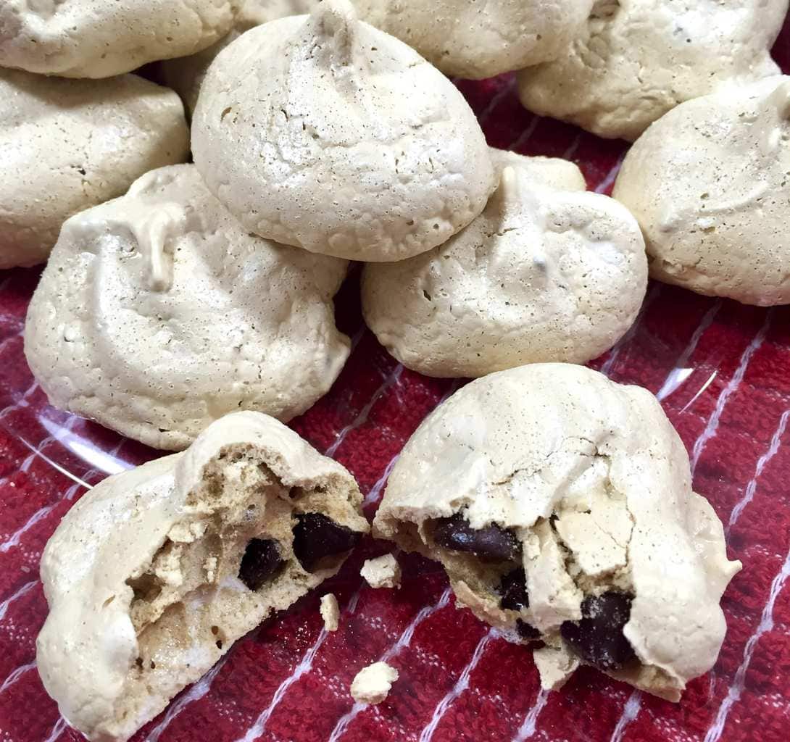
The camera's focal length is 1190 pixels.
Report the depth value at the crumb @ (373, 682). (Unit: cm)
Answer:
Roughly 15 cm
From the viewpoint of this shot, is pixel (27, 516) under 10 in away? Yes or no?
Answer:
Yes
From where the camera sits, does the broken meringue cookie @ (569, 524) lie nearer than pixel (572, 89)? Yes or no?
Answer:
Yes
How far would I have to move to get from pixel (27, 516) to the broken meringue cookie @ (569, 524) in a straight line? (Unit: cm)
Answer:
Roughly 7 cm
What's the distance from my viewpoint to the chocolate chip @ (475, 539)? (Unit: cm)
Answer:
Roughly 14 cm
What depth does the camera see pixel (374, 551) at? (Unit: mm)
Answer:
Roughly 155 mm
